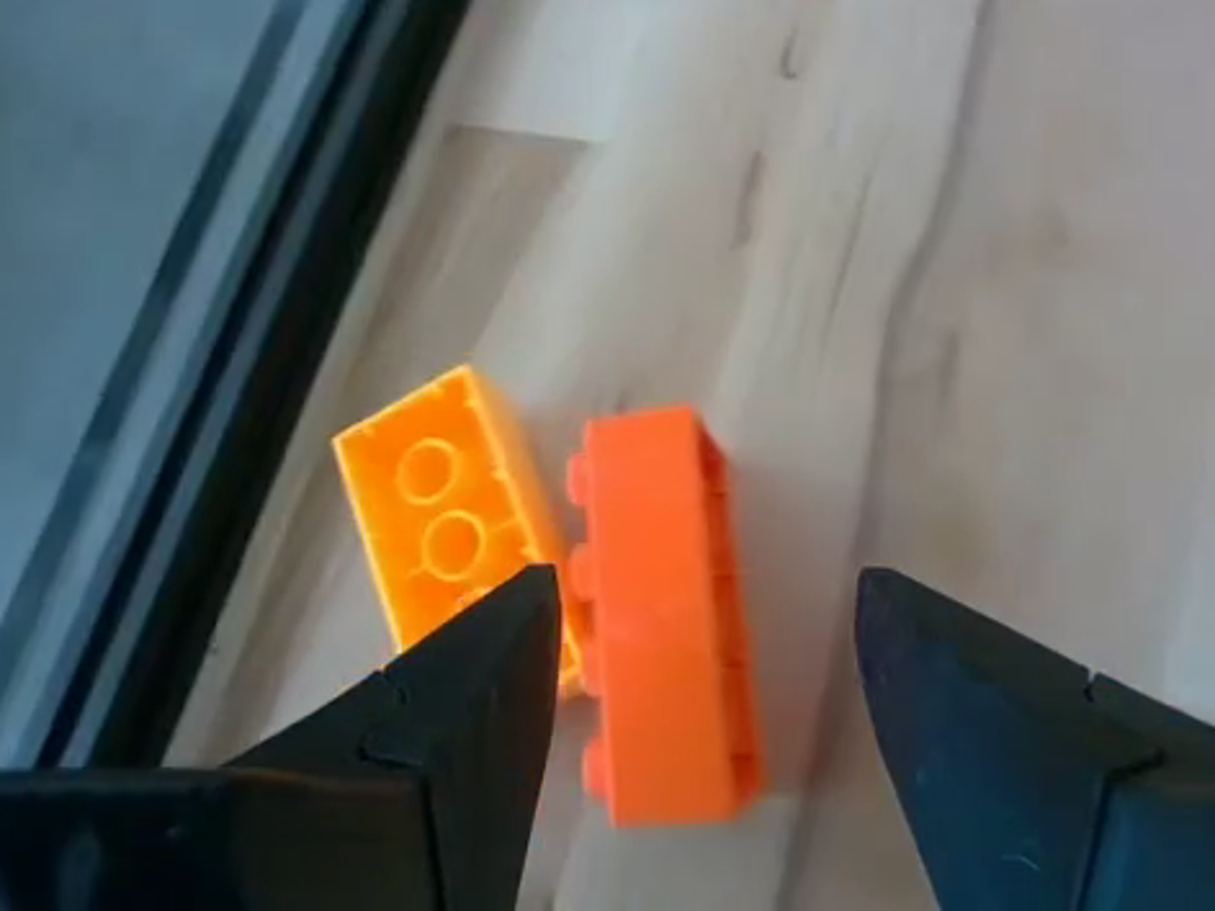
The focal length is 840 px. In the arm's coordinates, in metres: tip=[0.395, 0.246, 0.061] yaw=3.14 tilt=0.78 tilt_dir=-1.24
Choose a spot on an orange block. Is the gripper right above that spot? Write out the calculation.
Orange block: at (662, 616)
Spot straight below the gripper: (769, 646)
Offset right in the image ~ -0.012 m
Offset up in the image ~ 0.002 m
Image right, in the arm's axes = (cos(yaw), sin(yaw)) = (cos(3.14), sin(3.14)) = (-1.000, 0.002)
Image up, in the arm's axes = (-sin(yaw), cos(yaw)) = (-0.002, -1.000)
Move = offset right * image right + offset up * image up = -0.012 * (-1.000, 0.002) + 0.002 * (-0.002, -1.000) = (0.012, -0.002) m
New position = tip + move = (0.395, 0.246) + (0.012, -0.002) = (0.407, 0.244) m
Distance to move = sqrt(0.012**2 + (-0.002)**2) = 0.012 m
Lined up (within 0.02 m)? 0.012 < 0.02, so yes
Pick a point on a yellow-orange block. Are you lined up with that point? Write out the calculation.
Yellow-orange block: at (444, 510)
Spot straight below the gripper: (769, 646)
Offset right in the image ~ -0.057 m
Offset up in the image ~ 0.026 m
Image right, in the arm's axes = (cos(yaw), sin(yaw)) = (cos(3.14), sin(3.14)) = (-1.000, 0.002)
Image up, in the arm's axes = (-sin(yaw), cos(yaw)) = (-0.002, -1.000)
Move = offset right * image right + offset up * image up = -0.057 * (-1.000, 0.002) + 0.026 * (-0.002, -1.000) = (0.057, -0.026) m
New position = tip + move = (0.395, 0.246) + (0.057, -0.026) = (0.452, 0.220) m
Distance to move = sqrt(0.057**2 + (-0.026)**2) = 0.063 m
Lined up (within 0.02 m)? 0.063 >= 0.02, so no
